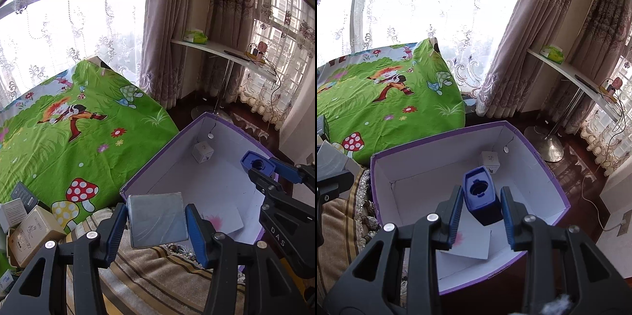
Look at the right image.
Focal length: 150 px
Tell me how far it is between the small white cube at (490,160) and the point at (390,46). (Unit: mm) Looks like 722 mm.
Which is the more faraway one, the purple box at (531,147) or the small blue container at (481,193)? The purple box sits farther back.
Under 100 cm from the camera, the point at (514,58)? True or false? true
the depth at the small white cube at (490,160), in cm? 35.6 cm or so.
